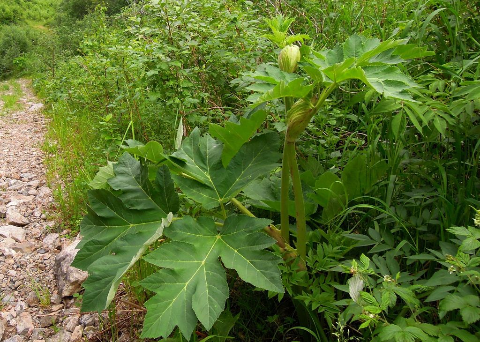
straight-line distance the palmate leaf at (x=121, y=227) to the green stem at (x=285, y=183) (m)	0.56
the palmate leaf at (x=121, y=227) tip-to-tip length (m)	0.53
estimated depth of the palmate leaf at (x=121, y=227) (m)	1.58
